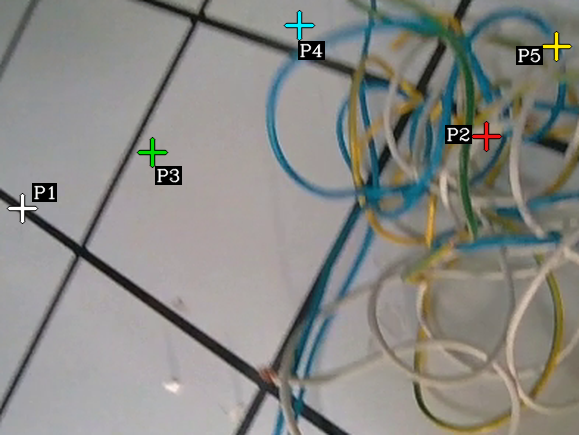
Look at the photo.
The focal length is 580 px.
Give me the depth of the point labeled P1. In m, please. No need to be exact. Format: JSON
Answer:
{"answer_m": 0.26}
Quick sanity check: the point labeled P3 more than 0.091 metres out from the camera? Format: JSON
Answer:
{"answer": true}
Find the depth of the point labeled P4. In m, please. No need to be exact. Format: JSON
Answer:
{"answer_m": 0.21}
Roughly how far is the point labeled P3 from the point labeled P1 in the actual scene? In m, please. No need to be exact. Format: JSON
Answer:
{"answer_m": 0.07}
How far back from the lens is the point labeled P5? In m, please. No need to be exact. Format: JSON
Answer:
{"answer_m": 0.16}
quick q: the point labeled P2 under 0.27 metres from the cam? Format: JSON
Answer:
{"answer": true}
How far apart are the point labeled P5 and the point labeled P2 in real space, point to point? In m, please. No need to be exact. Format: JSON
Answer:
{"answer_m": 0.04}
